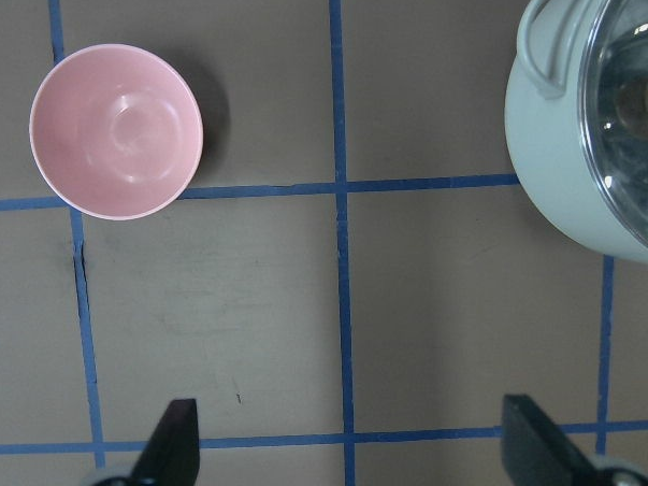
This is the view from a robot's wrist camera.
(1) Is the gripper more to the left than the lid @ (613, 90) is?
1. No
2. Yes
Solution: 2. Yes
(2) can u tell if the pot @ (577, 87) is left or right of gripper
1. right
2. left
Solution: 1. right
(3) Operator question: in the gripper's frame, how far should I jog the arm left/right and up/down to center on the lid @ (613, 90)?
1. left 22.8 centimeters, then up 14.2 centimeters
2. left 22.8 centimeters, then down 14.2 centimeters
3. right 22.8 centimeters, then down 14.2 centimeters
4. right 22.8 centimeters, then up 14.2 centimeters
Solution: 4. right 22.8 centimeters, then up 14.2 centimeters
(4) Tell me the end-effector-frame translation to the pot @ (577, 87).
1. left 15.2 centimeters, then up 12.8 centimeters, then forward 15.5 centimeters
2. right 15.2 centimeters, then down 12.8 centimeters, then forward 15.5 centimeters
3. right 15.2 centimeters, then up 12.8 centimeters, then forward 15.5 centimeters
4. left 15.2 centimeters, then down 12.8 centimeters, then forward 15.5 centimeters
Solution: 3. right 15.2 centimeters, then up 12.8 centimeters, then forward 15.5 centimeters
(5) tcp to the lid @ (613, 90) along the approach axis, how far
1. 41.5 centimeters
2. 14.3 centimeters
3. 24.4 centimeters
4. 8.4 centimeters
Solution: 3. 24.4 centimeters
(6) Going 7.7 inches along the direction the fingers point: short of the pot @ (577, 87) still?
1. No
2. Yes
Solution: 1. No
